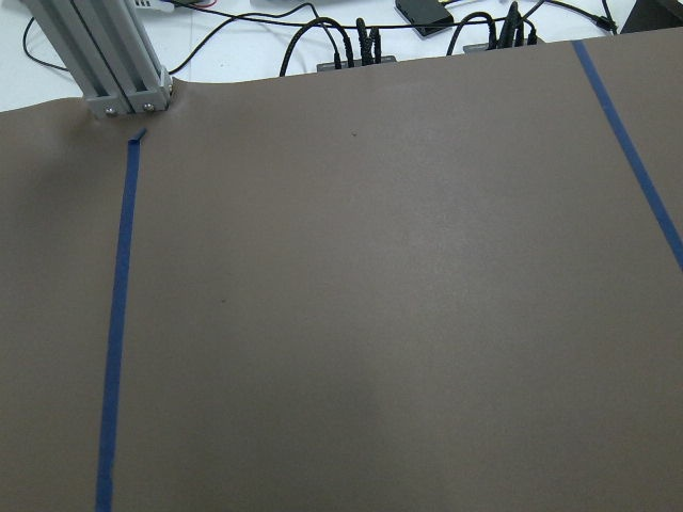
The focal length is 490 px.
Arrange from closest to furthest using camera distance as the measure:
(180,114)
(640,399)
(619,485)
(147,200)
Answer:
(619,485) → (640,399) → (147,200) → (180,114)

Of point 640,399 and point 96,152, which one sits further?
point 96,152

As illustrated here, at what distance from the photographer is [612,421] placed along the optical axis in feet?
0.976

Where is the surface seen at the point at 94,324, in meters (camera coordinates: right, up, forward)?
(-0.172, -0.049, 0.342)

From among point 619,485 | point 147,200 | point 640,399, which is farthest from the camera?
point 147,200

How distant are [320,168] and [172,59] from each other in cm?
34.6

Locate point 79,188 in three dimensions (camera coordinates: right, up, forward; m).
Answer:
(-0.213, 0.054, 0.399)

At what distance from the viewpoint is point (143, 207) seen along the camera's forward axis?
0.387 meters

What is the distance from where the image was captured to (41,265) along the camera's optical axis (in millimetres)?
367

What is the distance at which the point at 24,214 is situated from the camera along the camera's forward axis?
38.9 cm

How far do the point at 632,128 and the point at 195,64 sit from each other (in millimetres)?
489

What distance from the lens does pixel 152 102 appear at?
1.374ft

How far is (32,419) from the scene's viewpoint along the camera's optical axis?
0.313m

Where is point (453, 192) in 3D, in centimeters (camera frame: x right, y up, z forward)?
(8.5, 4.8, 38.2)

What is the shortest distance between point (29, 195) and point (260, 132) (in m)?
0.193

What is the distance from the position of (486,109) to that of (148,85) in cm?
28.2

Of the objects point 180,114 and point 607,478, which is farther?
point 180,114

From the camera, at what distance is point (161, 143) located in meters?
0.417

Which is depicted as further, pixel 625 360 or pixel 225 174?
pixel 225 174

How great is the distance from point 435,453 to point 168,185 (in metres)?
0.282

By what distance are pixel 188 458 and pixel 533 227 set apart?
0.282 m

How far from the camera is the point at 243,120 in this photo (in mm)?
426

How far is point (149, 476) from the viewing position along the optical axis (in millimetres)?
294
